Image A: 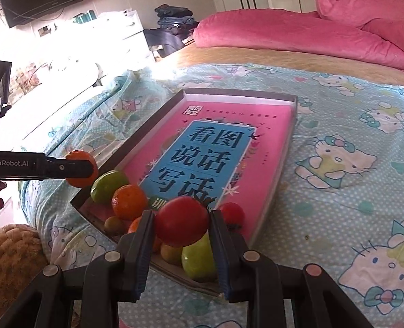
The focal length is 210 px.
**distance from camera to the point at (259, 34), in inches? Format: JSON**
{"answer_in": 25.2}

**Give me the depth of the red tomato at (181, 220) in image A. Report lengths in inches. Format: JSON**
{"answer_in": 4.3}

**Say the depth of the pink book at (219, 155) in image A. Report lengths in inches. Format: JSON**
{"answer_in": 11.1}

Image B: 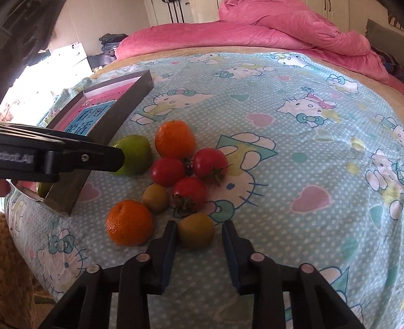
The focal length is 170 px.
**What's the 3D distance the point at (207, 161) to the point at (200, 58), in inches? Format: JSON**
{"answer_in": 16.2}

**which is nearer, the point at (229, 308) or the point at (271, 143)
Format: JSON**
{"answer": "point at (229, 308)"}

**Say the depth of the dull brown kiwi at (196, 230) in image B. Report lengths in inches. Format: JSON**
{"answer_in": 4.1}

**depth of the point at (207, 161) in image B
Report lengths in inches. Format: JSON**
{"answer_in": 5.6}

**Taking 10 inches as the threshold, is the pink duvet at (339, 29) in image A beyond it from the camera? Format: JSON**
{"answer": true}

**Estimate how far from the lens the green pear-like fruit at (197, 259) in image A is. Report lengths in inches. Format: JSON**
{"answer_in": 5.9}

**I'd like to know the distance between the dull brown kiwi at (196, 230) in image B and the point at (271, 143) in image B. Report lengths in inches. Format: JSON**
{"answer_in": 4.7}

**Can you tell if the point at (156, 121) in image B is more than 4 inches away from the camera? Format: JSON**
{"answer": true}

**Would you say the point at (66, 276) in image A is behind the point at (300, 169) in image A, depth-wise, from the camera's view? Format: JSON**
{"answer": false}

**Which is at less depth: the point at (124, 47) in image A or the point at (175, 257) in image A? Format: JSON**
{"answer": "point at (175, 257) in image A"}

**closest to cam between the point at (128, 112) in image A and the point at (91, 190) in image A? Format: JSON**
{"answer": "point at (91, 190) in image A"}

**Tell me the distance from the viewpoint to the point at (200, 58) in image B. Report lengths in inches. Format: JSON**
{"answer_in": 16.4}

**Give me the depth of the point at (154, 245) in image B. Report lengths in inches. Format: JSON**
{"answer_in": 3.4}

